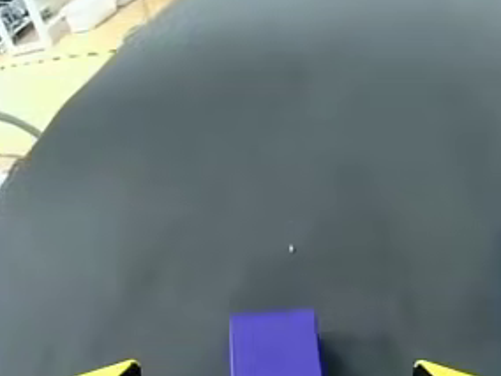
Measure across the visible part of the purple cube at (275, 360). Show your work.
True size ≈ 2.9 cm
Edges: (230, 364), (319, 357)
Size in pixels = √((319 − 230)² + (364 − 357)²) = 89 px
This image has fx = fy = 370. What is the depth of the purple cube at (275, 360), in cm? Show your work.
Depth = focal length × true size ÷ size in pixels = 370 × 2.9 ÷ 89 = 12.1 cm
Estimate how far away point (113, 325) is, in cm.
15.3
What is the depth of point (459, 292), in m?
0.15
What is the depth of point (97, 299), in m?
0.16
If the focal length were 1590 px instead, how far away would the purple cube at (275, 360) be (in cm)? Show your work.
Depth = focal length × true size ÷ size in pixels = 1590 × 2.9 ÷ 89 = 51.8 cm
